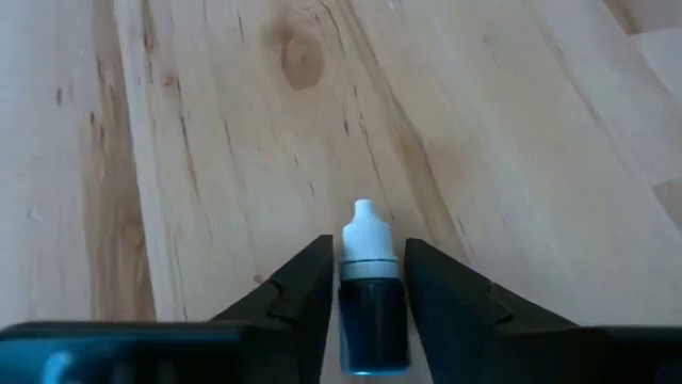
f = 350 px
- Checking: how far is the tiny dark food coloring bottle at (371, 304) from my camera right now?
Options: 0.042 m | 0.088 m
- 0.088 m
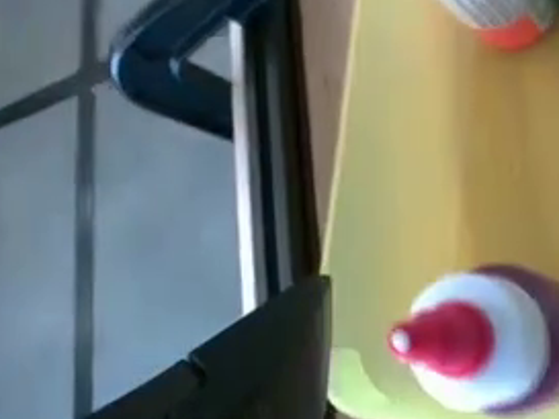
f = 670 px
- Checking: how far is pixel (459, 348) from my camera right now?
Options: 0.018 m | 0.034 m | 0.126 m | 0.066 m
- 0.126 m
